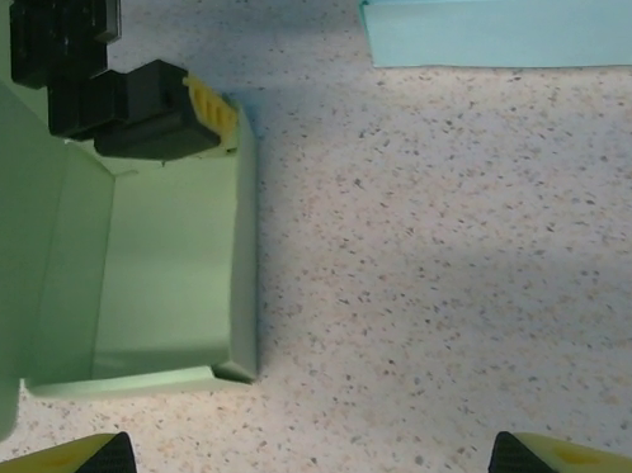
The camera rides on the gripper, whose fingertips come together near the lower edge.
Operator: Please report the up or down distance, in the wrist camera image, between the gripper's pointing line and the small light blue box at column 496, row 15. Give it in m.
Robot: up by 0.079 m
Operator: The small light blue box: how far in front of the fingers, along the direction the hand points, in m?
Robot: approximately 0.208 m
Operator: gripper has to go left to reach the small light blue box?
Robot: no
